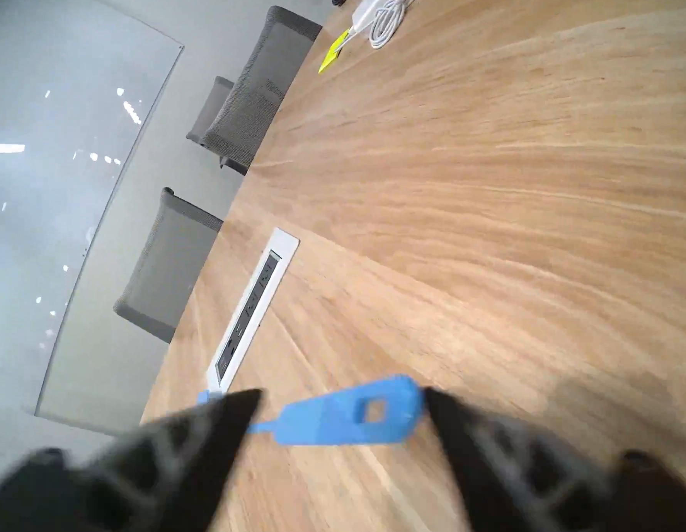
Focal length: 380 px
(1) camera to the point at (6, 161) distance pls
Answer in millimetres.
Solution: That's 2048mm.
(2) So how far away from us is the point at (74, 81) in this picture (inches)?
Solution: About 84.0in from the camera.
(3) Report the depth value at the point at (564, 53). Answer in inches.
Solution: It's roughly 8.2in from the lens.
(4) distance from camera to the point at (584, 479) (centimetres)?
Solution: Looks like 6.3cm.
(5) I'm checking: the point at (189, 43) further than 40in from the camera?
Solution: yes
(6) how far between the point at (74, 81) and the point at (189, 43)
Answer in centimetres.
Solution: Roughly 77.2cm.
